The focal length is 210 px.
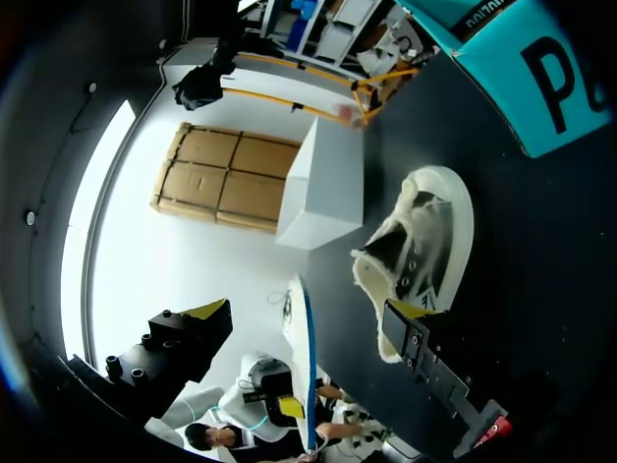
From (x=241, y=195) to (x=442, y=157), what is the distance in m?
1.431

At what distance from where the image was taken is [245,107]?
5.691 ft

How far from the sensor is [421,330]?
0.065 metres

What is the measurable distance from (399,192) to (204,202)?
4.664ft

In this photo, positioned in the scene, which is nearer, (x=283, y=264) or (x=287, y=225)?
(x=287, y=225)

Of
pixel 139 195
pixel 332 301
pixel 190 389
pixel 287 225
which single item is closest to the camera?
pixel 332 301

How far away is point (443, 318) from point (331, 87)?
2.363 metres

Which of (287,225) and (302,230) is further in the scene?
(287,225)

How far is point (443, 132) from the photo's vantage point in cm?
25.1

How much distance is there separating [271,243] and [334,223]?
1.175m

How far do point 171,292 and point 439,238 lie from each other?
168.9 centimetres

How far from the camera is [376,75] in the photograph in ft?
5.810

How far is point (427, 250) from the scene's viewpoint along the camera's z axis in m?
0.189

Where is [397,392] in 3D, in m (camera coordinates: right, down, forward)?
(0.134, 0.245, 0.222)

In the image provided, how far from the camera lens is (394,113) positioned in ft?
1.291

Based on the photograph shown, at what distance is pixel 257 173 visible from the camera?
5.078 feet

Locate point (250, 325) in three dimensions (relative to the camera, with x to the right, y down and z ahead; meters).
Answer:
(-0.448, 0.723, 1.432)

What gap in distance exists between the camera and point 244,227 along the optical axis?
151.3 cm

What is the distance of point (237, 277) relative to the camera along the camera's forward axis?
1.476 metres

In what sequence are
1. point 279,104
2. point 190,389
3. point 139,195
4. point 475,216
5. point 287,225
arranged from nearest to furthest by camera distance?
point 475,216 → point 287,225 → point 190,389 → point 139,195 → point 279,104

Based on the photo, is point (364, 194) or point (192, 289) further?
point (192, 289)

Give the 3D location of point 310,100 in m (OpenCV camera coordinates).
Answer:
(0.026, -1.438, 1.964)

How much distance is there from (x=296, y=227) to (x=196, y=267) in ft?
4.019
